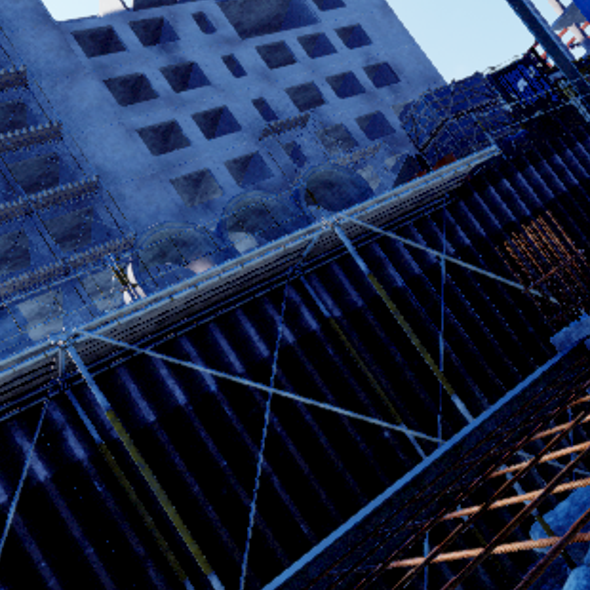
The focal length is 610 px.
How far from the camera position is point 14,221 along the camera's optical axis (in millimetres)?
34736

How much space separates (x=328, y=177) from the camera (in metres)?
12.6

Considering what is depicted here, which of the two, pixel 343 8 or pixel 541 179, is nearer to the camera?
pixel 541 179

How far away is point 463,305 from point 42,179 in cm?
3515

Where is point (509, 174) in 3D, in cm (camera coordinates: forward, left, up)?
(1340, -472, 260)

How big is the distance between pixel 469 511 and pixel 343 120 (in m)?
46.2

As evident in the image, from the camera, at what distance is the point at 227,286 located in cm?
892

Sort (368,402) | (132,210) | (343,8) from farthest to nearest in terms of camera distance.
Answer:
(343,8) → (132,210) → (368,402)

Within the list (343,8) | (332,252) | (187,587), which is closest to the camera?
(187,587)

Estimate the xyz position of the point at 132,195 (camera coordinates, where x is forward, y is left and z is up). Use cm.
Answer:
(3799, 965, 584)

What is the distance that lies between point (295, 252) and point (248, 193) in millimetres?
2340

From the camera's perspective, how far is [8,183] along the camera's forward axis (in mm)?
35387

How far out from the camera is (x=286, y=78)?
1849 inches

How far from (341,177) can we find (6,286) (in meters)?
24.7

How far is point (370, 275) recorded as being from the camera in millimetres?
8623

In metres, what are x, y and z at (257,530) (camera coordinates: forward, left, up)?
(8.13, 0.49, -3.24)

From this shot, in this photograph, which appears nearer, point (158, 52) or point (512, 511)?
point (512, 511)

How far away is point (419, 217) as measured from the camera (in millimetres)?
11591

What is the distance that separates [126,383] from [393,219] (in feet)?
19.3

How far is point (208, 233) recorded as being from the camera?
10353 mm

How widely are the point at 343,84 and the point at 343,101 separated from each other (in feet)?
14.8

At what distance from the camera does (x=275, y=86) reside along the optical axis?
1819 inches

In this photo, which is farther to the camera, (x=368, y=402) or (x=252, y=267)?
(x=368, y=402)
